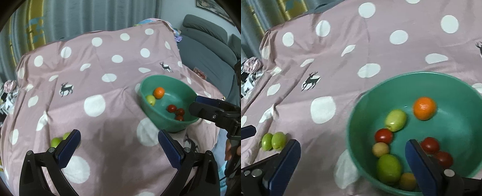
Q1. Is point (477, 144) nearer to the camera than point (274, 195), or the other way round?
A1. point (274, 195)

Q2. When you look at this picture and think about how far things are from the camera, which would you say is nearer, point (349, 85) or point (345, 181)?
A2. point (345, 181)

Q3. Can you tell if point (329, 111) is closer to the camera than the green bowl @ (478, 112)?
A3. no

